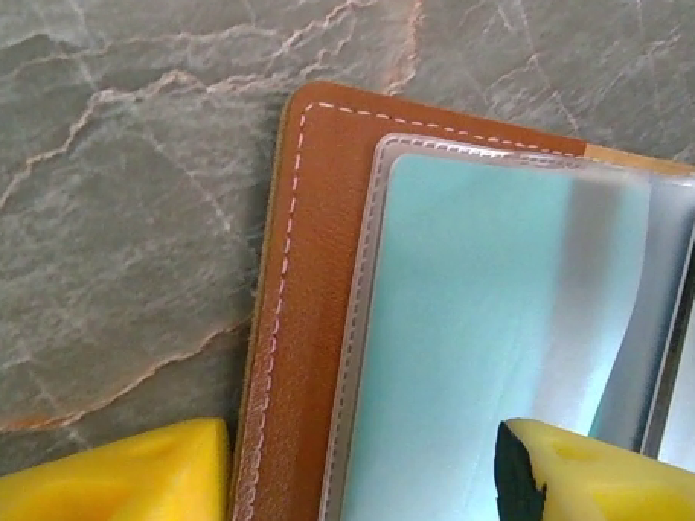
* **farther target (the pale teal pocket at <483, 322>, pixel <221, 22>):** pale teal pocket at <483, 322>
* **estimated depth of pixel <646, 150> (mm):** 121
* **proximity winner pixel <657, 520> vs pixel <269, 518>:** pixel <657, 520>
